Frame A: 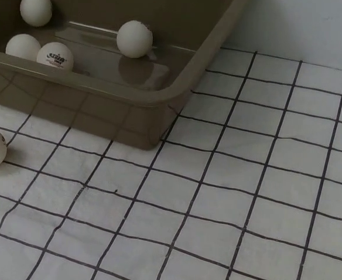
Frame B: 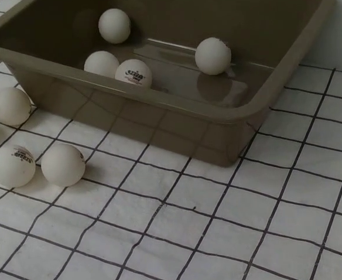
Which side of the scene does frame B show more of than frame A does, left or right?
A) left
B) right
A)

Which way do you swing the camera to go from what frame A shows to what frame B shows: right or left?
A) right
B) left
B)

